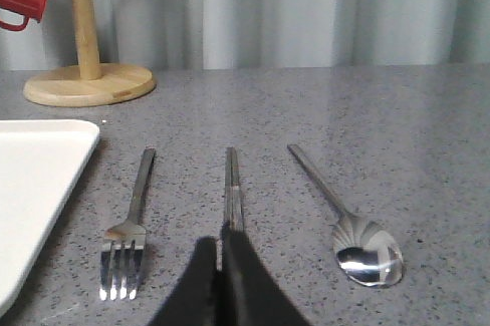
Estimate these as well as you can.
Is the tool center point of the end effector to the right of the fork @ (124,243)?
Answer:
Yes
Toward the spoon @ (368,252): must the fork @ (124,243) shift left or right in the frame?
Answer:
Right
